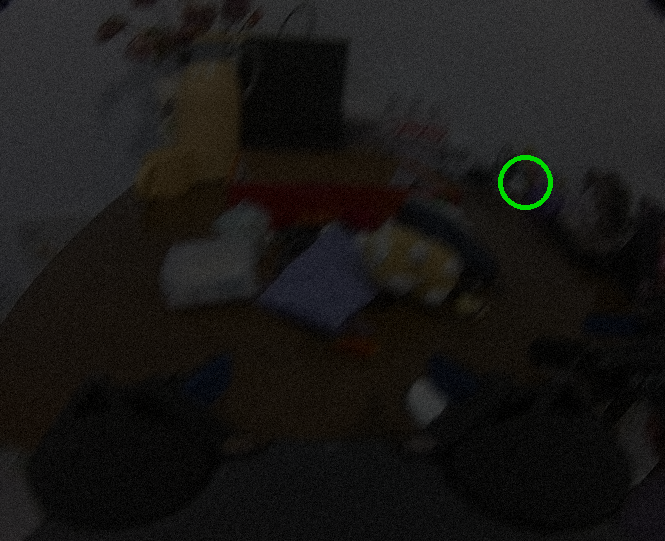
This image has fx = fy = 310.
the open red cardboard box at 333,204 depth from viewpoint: 387 millimeters
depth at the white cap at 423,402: 193 millimeters
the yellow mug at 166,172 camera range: 463 millimeters
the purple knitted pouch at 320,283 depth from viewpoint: 275 millimeters
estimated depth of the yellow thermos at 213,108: 494 millimeters
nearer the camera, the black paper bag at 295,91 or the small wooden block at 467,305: the small wooden block
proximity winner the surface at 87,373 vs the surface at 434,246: the surface at 87,373
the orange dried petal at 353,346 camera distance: 234 millimeters
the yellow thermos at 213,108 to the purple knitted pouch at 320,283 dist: 445 millimeters
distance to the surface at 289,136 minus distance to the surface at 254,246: 365 millimeters
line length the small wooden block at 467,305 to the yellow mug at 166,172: 502 millimeters
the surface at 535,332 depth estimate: 280 millimeters
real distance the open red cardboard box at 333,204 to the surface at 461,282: 186 millimeters
